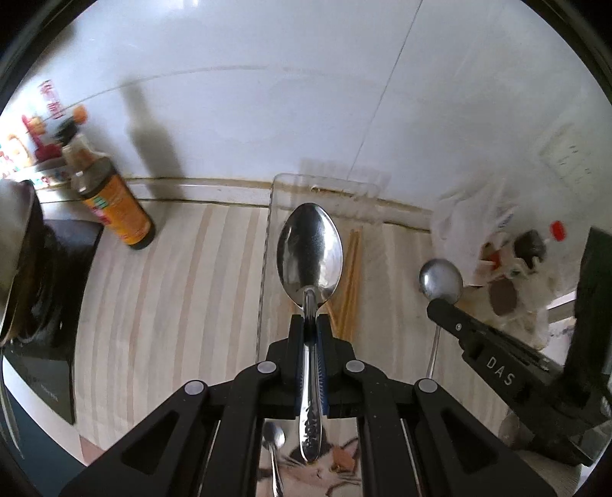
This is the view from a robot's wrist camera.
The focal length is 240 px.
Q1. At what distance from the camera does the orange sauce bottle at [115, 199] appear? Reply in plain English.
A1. The depth of the orange sauce bottle at [115, 199] is 21 cm.

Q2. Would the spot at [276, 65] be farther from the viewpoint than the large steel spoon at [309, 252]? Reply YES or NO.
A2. YES

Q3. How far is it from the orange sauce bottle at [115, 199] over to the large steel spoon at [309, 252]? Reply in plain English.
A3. The straight-line distance between the orange sauce bottle at [115, 199] and the large steel spoon at [309, 252] is 26 cm.

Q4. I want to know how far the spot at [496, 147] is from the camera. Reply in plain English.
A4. As far as I can tell, the spot at [496, 147] is 21 cm from the camera.

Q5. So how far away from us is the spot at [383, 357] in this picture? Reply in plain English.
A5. The estimated depth of the spot at [383, 357] from the camera is 31 cm.

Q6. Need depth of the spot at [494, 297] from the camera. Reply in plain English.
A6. As far as I can tell, the spot at [494, 297] is 25 cm from the camera.

